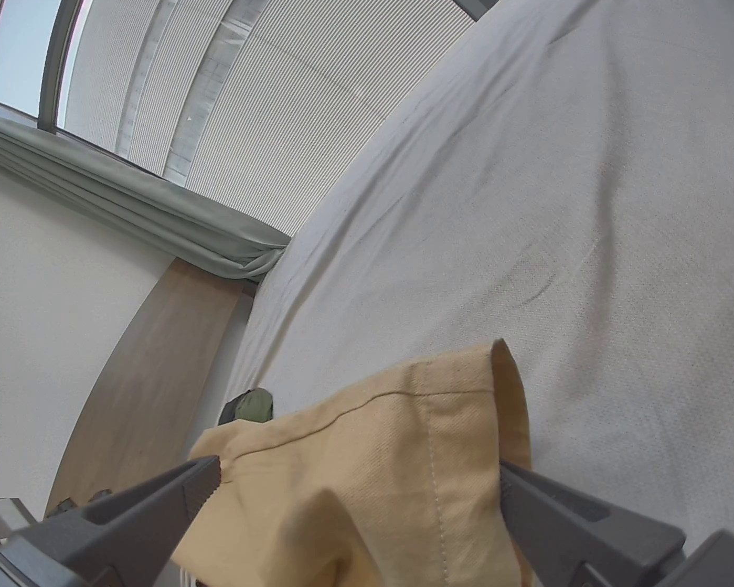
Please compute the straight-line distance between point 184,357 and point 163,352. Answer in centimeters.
8.8 cm
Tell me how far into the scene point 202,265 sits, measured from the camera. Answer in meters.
1.196 m
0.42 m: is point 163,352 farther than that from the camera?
yes
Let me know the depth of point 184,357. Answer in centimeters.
94.1 cm
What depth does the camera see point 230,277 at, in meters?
1.248 m
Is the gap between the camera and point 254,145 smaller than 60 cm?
no
